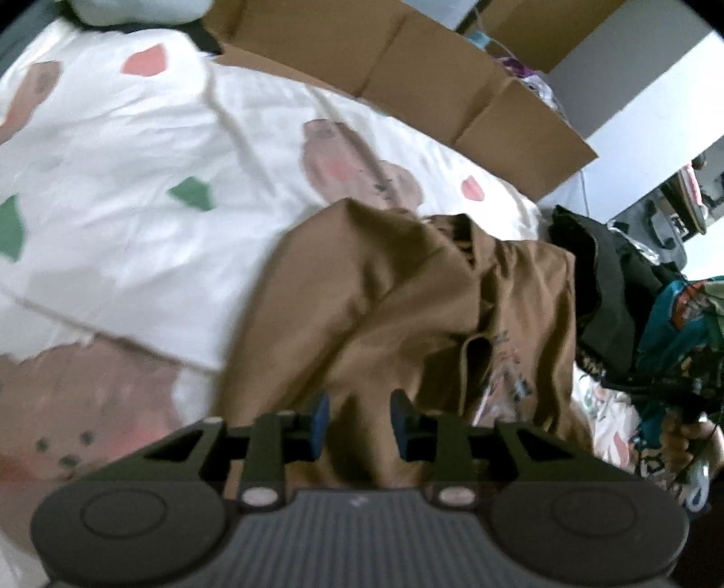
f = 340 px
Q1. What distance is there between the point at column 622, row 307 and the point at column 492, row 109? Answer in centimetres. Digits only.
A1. 42.6

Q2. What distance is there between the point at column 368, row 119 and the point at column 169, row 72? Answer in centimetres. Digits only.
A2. 32.8

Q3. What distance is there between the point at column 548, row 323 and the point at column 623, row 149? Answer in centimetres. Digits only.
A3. 43.2

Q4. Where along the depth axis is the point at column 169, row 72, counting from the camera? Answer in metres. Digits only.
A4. 0.334

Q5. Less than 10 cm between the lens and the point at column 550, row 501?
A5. Yes.

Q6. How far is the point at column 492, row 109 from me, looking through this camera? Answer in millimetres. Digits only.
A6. 468

